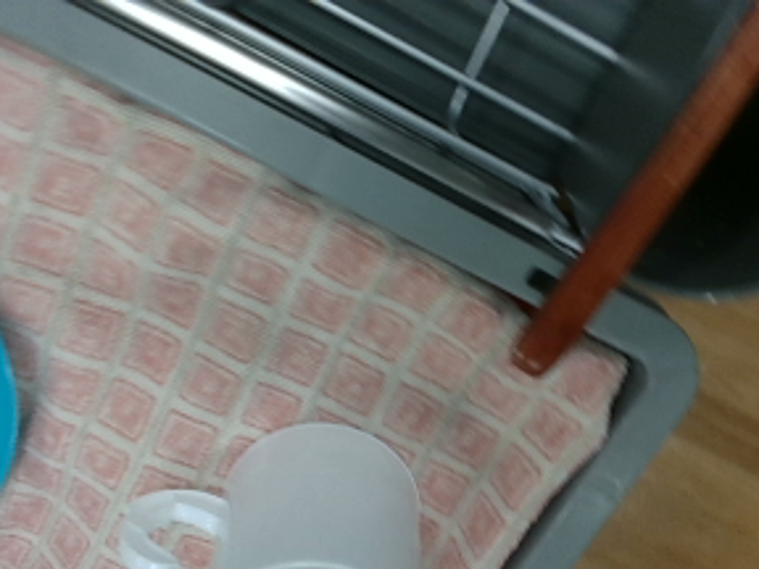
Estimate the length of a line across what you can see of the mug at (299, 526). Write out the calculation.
True span ~ 9.4 cm
Edge pixels: (125, 526), (417, 526)
Span in pixels = 417 - 125 = 292 px
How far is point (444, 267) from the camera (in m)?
0.26
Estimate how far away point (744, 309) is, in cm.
37.4
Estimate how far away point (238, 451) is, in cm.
28.6
